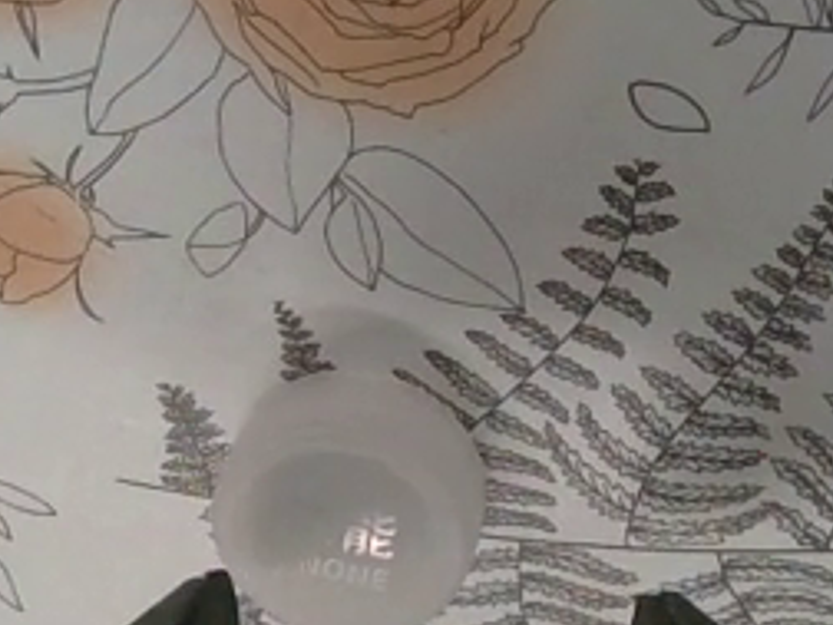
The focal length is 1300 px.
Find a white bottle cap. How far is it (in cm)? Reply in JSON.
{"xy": [348, 507], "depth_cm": 15.5}
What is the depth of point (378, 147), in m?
0.143
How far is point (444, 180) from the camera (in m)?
0.144
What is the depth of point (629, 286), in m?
0.147
